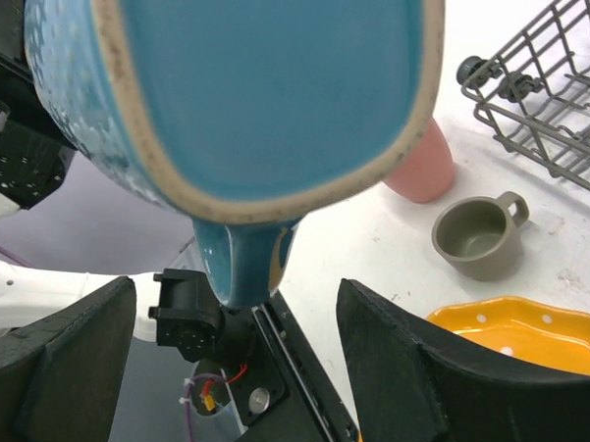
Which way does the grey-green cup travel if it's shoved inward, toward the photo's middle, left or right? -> left
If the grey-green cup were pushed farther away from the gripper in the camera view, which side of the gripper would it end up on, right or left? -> right
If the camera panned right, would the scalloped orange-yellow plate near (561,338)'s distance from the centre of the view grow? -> no
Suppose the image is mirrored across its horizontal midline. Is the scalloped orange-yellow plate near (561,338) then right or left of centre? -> right
